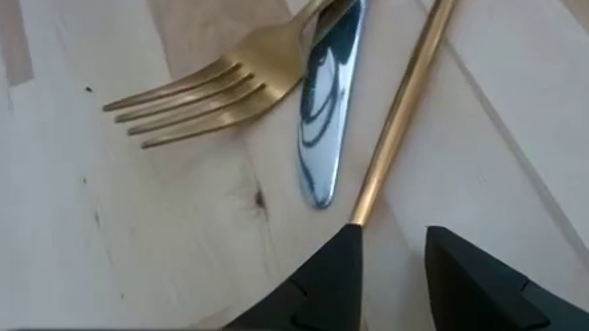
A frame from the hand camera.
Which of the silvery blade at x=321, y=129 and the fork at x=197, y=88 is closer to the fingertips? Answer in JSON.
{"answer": "silvery blade"}
